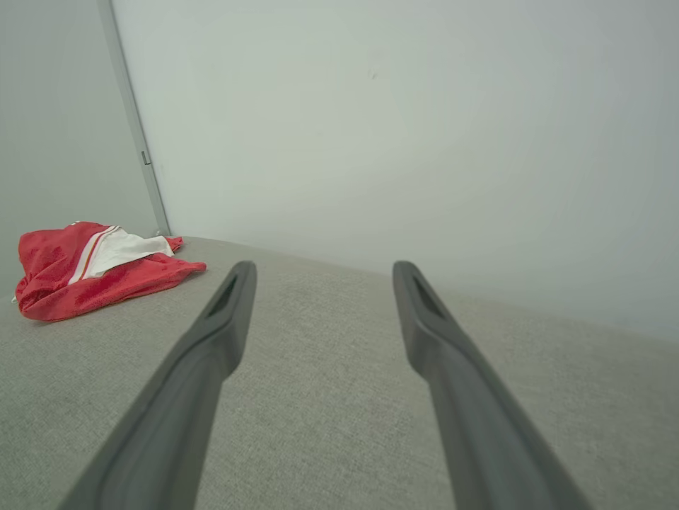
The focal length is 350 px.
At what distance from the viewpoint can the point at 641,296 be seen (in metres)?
0.484

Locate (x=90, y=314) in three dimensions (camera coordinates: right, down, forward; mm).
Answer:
(-289, 70, 380)

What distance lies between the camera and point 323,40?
1.874ft

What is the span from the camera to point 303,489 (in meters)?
0.204

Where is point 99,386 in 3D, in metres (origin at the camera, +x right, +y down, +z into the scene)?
(-0.206, 0.113, 0.280)

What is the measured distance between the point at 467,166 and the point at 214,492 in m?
0.512

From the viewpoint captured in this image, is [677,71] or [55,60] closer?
[677,71]

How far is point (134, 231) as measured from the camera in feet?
3.025

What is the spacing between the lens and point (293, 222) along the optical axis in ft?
2.452

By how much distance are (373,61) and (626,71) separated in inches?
13.10

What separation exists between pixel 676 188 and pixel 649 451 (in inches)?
14.28

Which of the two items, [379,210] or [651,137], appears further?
[379,210]

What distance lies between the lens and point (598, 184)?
18.28 inches

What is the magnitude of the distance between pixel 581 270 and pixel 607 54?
11.16 inches

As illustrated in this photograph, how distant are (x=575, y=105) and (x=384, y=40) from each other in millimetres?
284

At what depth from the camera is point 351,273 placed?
485 millimetres

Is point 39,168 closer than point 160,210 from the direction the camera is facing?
Yes

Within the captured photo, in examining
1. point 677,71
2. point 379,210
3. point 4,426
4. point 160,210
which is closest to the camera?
point 4,426

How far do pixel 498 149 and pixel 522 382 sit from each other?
352 millimetres

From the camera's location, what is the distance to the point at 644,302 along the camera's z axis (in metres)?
0.486

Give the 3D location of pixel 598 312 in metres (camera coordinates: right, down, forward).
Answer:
(0.381, 0.084, 0.518)

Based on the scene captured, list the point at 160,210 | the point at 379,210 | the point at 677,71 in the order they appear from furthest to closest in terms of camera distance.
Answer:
the point at 160,210 > the point at 379,210 > the point at 677,71

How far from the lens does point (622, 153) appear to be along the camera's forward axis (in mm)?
441
